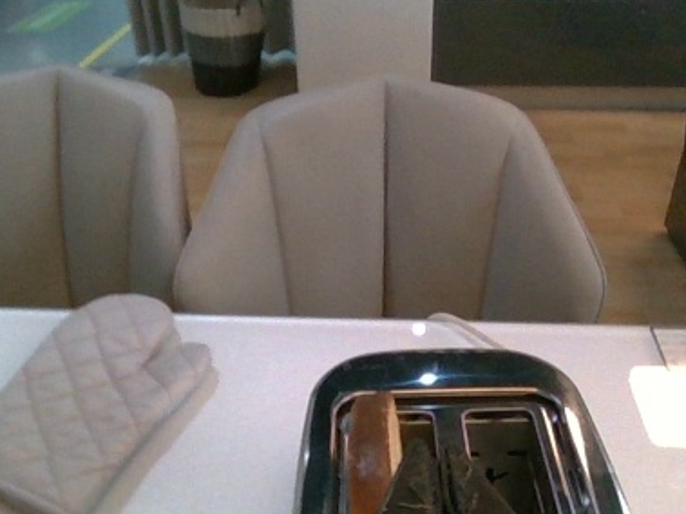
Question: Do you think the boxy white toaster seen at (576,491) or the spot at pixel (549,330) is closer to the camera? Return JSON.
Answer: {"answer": "boxy white toaster seen at (576,491)"}

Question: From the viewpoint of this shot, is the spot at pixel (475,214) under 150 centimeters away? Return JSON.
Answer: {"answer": true}

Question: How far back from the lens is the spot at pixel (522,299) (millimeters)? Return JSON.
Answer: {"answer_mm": 855}

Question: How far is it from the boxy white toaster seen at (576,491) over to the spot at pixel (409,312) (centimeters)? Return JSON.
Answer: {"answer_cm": 58.2}

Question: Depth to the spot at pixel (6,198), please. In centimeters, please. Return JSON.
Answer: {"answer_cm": 98.4}

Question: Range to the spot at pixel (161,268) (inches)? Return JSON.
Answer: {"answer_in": 34.3}

